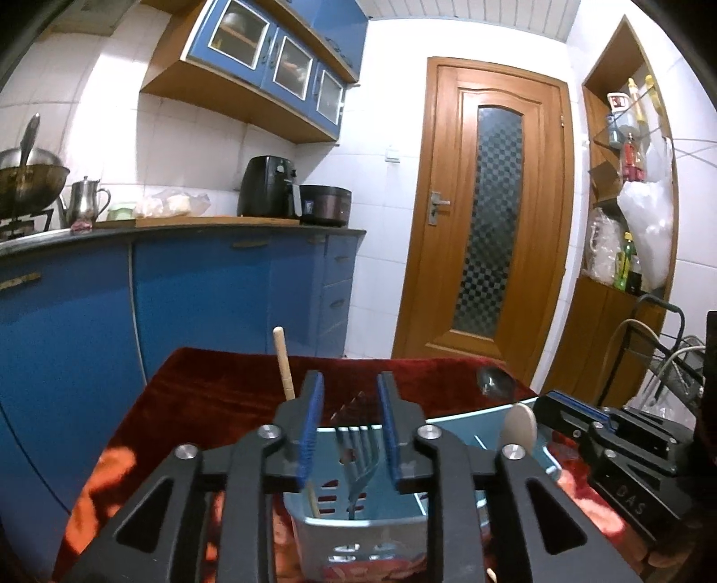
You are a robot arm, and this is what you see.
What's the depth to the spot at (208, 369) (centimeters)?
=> 34.7
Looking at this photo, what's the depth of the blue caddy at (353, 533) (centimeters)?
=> 8.8
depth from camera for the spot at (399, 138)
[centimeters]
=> 131.1
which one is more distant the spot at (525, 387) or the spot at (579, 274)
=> spot at (579, 274)
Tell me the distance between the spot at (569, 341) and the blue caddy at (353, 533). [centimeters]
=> 138.4
